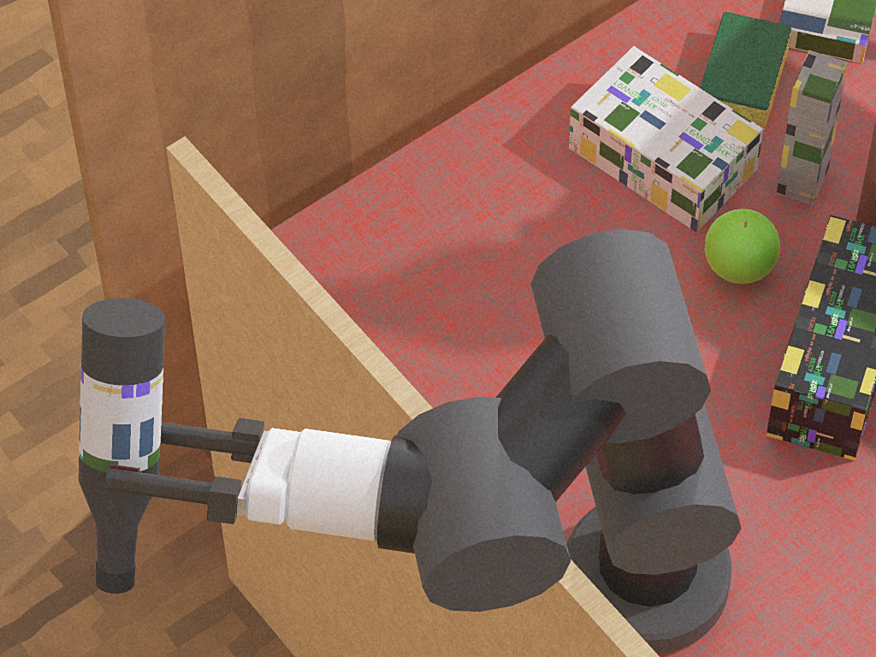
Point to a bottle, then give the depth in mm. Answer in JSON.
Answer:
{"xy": [119, 424], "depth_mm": 2093}

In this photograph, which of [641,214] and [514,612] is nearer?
[514,612]

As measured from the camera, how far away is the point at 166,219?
289.9 cm

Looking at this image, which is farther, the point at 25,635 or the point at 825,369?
the point at 25,635

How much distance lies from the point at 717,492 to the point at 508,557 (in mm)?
275

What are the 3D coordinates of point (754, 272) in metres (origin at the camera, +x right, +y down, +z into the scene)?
(0.289, -0.051, 2.618)

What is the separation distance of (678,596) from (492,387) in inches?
11.10

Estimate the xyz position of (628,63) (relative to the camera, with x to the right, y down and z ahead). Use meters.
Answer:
(0.180, -0.251, 2.715)

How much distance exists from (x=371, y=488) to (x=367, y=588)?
0.67 m

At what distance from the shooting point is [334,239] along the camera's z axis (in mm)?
2688

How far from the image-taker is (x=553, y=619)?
233.4 cm

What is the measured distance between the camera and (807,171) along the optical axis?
2665mm

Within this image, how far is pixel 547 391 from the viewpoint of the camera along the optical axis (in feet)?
6.87

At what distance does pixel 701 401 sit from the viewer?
2.13m

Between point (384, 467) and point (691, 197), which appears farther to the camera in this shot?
point (691, 197)

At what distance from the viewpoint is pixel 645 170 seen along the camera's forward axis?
8.777ft

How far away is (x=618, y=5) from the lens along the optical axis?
125.58 inches

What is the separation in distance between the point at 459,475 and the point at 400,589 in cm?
59.5

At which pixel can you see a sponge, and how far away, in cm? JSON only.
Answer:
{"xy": [747, 65], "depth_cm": 274.7}
